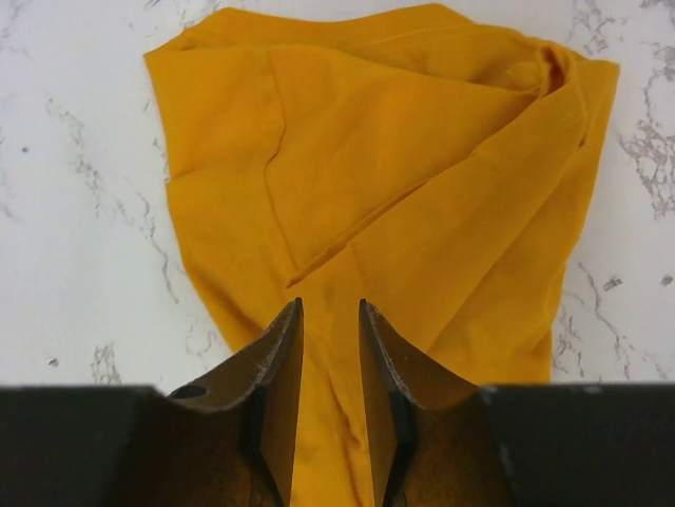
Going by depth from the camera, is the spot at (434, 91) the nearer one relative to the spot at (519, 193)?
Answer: no
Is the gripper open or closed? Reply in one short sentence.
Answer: The gripper is open.
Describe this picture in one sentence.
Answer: A rumpled, folded mustard-yellow cloth lies on a white marble-patterned surface, with two dark gripper fingers reaching in from the bottom edge.
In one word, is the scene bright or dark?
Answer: Bright
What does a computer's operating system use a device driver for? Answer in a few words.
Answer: Communicating with hardware
